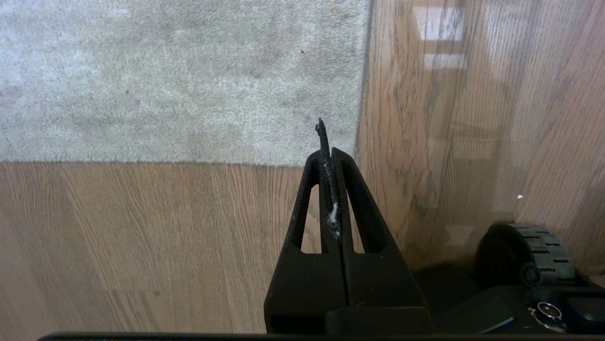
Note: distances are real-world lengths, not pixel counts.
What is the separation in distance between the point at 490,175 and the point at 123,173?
60.5cm

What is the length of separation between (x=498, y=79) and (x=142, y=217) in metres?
0.614

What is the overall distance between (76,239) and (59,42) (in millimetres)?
366

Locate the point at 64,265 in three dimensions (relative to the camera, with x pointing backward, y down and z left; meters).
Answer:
(-0.619, 0.183, 0.488)

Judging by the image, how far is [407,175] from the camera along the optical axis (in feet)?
1.631

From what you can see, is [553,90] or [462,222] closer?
[553,90]

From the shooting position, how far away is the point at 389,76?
1.426 feet

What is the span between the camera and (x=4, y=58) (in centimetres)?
42.8

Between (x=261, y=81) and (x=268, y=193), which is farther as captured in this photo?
(x=268, y=193)

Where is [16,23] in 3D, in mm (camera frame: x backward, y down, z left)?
(-408, -204, 384)

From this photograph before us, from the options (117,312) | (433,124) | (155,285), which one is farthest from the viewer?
(117,312)

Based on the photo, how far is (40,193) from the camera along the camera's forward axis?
54.1 centimetres

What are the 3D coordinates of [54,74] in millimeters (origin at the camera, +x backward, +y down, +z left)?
(-435, -145, 358)

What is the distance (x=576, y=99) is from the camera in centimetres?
43.9

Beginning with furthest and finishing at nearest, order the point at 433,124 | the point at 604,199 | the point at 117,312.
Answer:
the point at 117,312 → the point at 604,199 → the point at 433,124

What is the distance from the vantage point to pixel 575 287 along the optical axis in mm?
371

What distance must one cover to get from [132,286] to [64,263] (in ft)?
0.466

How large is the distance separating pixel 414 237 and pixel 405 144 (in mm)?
179

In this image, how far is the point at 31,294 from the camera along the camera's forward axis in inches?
25.99

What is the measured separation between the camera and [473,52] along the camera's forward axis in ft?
1.370

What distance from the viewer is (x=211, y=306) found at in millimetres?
635

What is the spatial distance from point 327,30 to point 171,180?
33.7 cm

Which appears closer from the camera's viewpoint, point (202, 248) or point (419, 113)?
point (419, 113)
